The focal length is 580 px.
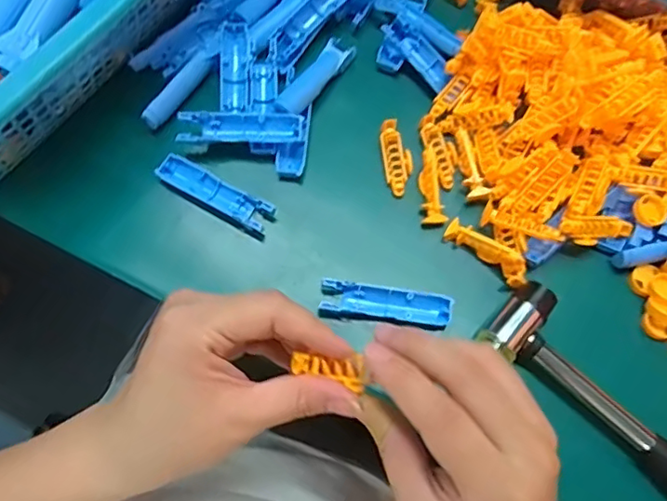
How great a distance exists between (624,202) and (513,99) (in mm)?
97

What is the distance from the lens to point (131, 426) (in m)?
0.261

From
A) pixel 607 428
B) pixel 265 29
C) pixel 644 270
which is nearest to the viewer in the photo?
pixel 607 428

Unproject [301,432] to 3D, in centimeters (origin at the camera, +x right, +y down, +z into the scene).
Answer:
(-2.4, 14.0, 44.2)

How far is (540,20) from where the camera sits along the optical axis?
14.68 inches

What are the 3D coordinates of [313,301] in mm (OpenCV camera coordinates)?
(-12, 31, 356)

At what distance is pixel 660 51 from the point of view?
35.8 centimetres

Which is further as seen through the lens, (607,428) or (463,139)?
(463,139)

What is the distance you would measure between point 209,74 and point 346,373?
23.4 cm

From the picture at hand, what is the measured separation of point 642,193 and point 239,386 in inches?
10.61

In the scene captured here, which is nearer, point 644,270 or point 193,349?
point 193,349

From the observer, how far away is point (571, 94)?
35.1 centimetres

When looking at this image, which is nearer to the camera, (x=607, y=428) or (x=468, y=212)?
(x=607, y=428)

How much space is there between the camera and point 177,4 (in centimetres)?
38.6

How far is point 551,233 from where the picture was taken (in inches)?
13.78

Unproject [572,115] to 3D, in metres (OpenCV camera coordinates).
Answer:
(0.147, -0.083, 0.354)

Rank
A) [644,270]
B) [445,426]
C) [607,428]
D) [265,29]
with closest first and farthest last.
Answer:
[445,426] → [607,428] → [644,270] → [265,29]

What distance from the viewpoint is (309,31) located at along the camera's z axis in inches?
15.77

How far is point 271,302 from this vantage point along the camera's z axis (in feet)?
0.840

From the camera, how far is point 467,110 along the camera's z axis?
381mm

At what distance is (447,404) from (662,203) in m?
0.215

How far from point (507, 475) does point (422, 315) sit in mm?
129
